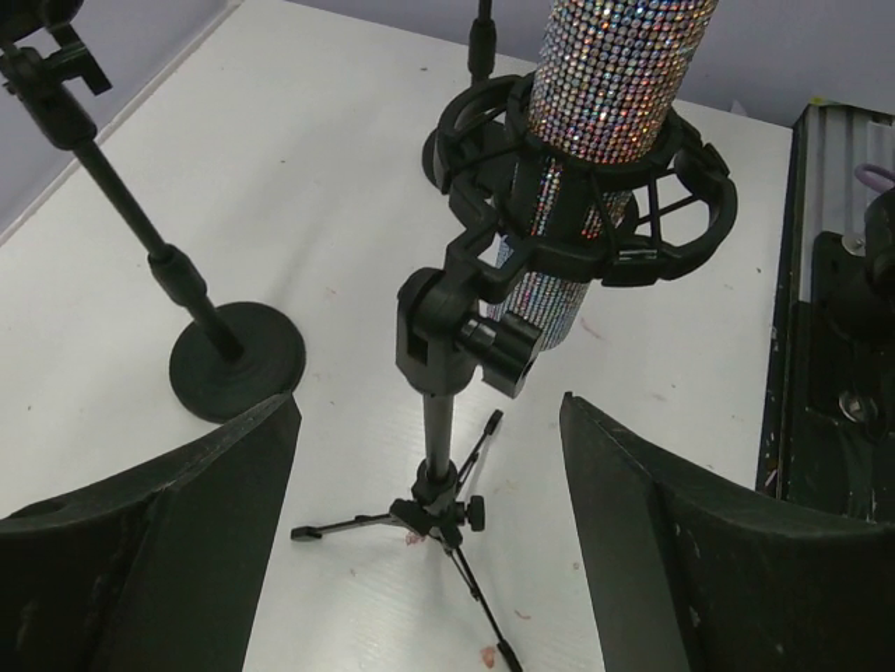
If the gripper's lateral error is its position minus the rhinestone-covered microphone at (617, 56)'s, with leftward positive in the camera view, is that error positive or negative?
positive

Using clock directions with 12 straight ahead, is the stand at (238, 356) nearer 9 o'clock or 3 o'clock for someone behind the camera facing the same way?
9 o'clock

